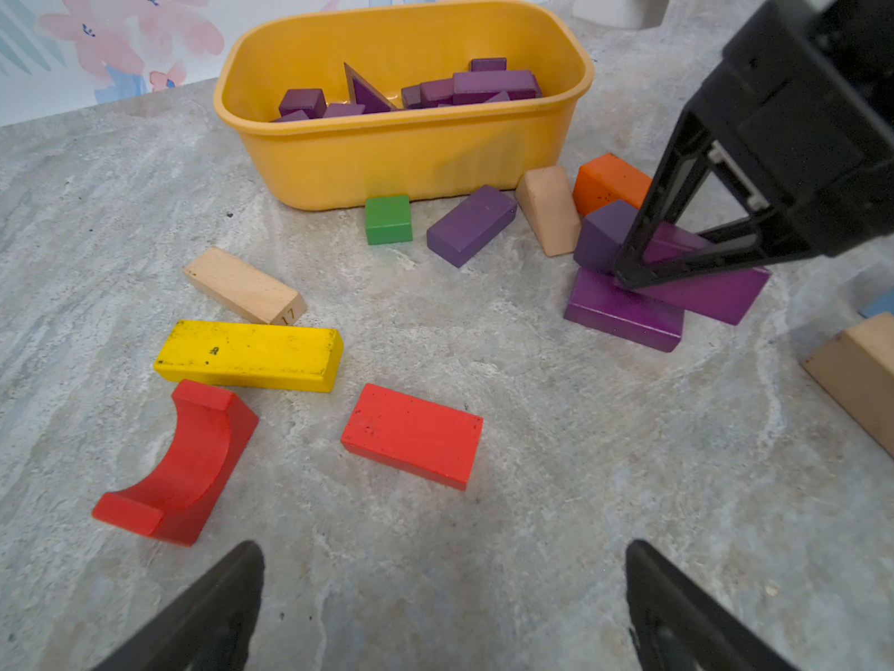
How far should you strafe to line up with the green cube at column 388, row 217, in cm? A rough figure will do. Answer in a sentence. In the left-right direction, the green cube at column 388, row 217 is displaced from the claw by 4 centimetres to the left.
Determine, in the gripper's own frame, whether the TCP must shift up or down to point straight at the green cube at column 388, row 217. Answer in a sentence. To aim directly at the green cube at column 388, row 217, the end effector must shift, in its own frame, up.
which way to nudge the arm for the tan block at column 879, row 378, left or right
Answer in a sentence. Relative to the gripper, the tan block at column 879, row 378 is on the right.
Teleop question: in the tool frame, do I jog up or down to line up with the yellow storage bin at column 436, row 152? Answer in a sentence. To aim directly at the yellow storage bin at column 436, row 152, the end effector must shift, in its own frame, up.
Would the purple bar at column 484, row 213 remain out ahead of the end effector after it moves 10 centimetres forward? yes
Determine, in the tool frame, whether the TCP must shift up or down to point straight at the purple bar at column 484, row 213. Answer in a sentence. To aim directly at the purple bar at column 484, row 213, the end effector must shift, in its own frame, up.
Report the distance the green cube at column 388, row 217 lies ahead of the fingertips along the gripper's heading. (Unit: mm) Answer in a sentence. Along where the gripper points, the separation between its tips and the green cube at column 388, row 217 is 194 millimetres.
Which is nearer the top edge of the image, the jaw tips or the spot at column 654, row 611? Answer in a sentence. The jaw tips are nearer the top of the image than the spot at column 654, row 611.
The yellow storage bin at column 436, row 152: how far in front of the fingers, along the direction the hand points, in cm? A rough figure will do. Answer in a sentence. The yellow storage bin at column 436, row 152 lies ahead of the gripper tips, along the gripper axis, by 20 centimetres.
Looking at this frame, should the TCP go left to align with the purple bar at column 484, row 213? no
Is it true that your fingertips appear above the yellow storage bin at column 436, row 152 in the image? No.
